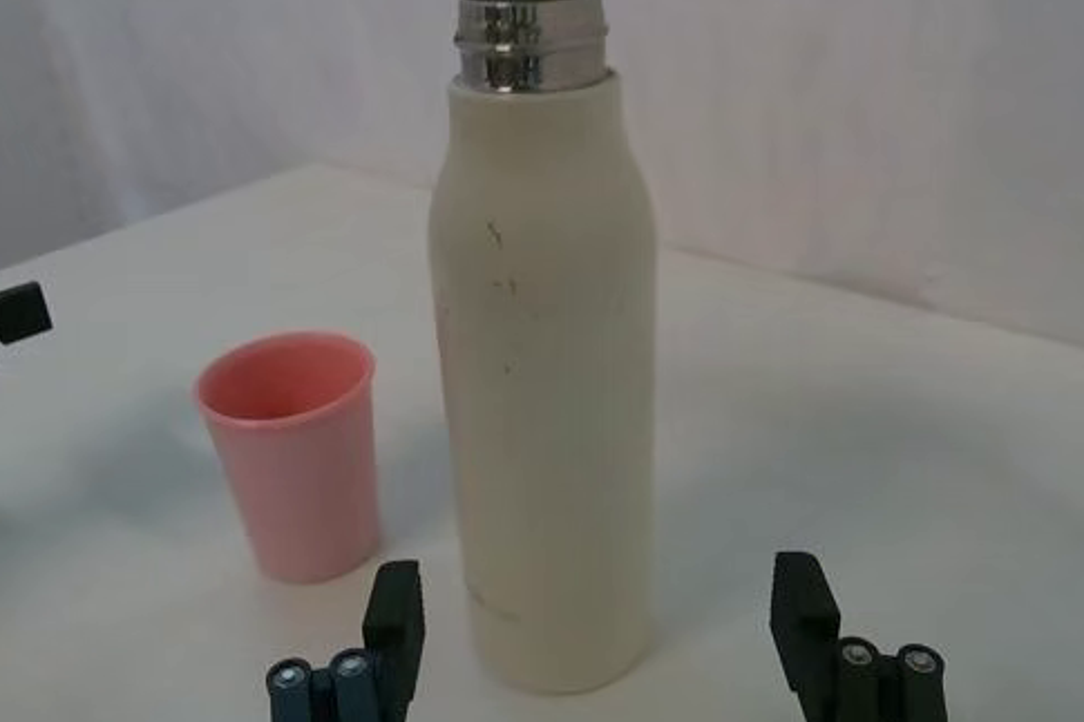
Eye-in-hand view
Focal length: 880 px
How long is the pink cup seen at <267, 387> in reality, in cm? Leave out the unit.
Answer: 10.0
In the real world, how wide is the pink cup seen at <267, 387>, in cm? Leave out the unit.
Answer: 5.7
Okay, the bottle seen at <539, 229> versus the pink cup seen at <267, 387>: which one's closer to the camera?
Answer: bottle
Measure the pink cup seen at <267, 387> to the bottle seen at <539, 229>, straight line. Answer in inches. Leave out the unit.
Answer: 7.5
